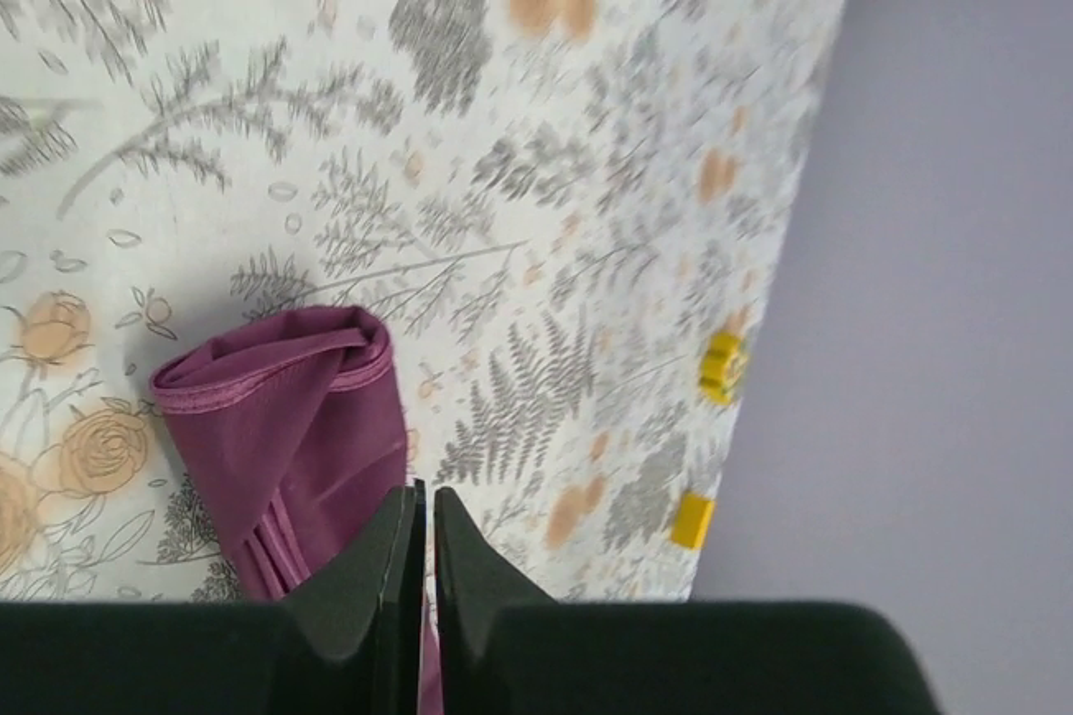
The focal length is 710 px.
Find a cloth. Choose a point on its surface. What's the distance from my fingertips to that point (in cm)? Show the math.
Where the fingertips would meet: at (424, 492), depth: about 14.9 cm
Cloth: at (278, 402), depth: about 21.4 cm
Forward = object depth - fingertip depth = 21.4 - 14.9 = 6.5 cm
Right of the fingertips: about -4.5 cm
Down from the fingertips: about -1.9 cm
Straight-line distance = sqrt(forward^2 + right^2 + down^2) = sqrt(6.5^2 + (-4.5)^2 + (-1.9)^2) = 8.1 cm
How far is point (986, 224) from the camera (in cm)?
65.0
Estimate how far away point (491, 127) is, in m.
0.30
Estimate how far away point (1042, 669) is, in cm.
68.0
